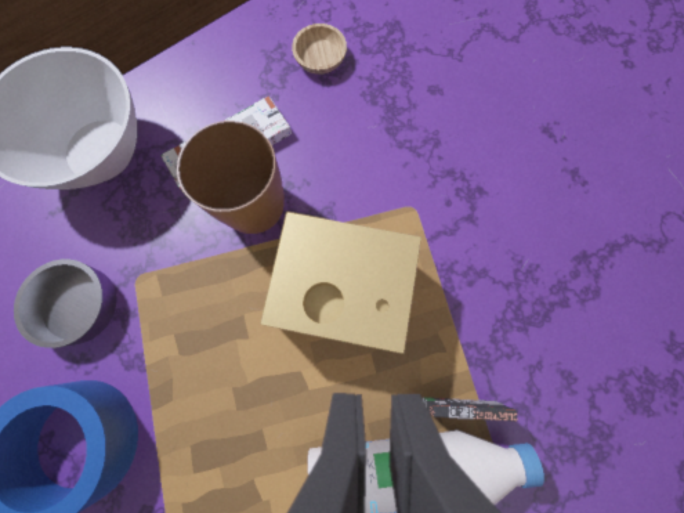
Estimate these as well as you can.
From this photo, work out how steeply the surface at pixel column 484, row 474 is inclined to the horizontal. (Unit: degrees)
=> 28°
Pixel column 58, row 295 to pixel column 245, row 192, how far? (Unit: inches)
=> 8.1 in
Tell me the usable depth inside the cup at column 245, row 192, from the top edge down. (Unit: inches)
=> 3.5 in
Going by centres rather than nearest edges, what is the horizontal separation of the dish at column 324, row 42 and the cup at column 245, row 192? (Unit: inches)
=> 7.4 in
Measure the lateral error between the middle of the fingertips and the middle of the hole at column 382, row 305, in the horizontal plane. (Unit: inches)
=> 2.2 in
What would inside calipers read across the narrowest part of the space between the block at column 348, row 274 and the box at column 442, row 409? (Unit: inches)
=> 1.9 in
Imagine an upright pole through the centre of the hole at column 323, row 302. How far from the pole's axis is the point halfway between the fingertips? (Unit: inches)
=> 2.3 in
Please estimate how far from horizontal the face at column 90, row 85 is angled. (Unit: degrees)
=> 63°
